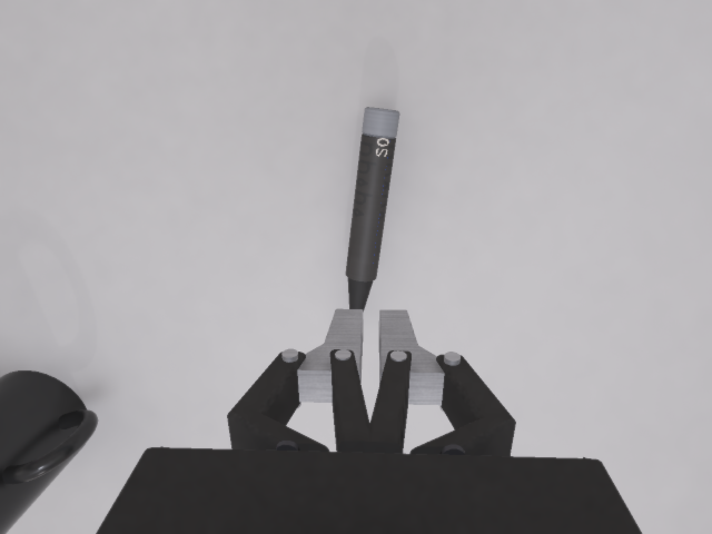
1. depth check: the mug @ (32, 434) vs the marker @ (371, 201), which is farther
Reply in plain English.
The mug is the more distant one.
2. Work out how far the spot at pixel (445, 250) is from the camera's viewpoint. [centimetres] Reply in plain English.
27.3cm, roughly.
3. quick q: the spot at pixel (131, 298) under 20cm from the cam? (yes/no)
No
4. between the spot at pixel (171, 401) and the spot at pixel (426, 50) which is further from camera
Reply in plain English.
The spot at pixel (171, 401).
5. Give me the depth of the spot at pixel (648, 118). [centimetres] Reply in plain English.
About 24.0cm from the camera.
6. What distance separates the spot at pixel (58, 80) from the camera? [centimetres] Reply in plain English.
Depth: 25.6cm.
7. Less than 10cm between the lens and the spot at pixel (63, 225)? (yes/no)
No
